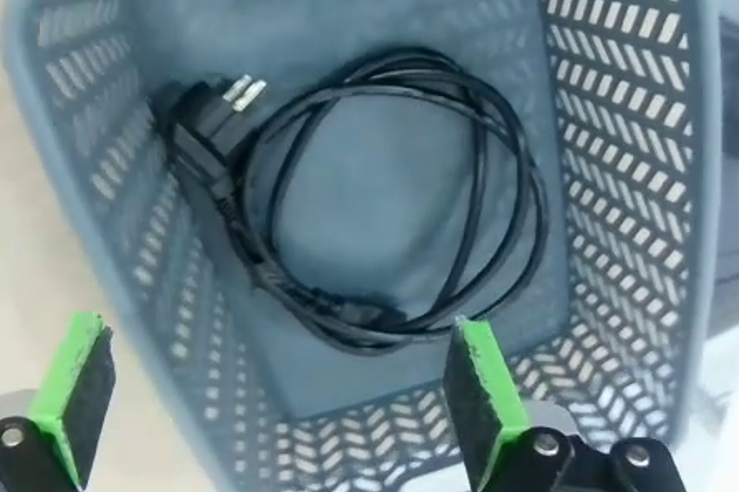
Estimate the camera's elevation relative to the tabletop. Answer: Approx. 0.29m.
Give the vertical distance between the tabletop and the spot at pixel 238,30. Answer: Approx. 0.00m.
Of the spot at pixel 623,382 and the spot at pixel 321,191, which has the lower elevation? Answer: The spot at pixel 321,191.
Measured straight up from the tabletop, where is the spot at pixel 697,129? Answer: Approx. 0.12m.
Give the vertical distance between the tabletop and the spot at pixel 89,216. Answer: Approx. 0.12m.
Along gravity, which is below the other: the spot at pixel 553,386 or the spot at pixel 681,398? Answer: The spot at pixel 553,386.
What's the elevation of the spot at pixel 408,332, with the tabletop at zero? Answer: Approx. 0.03m.
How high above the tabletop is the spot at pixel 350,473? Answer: Approx. 0.06m.
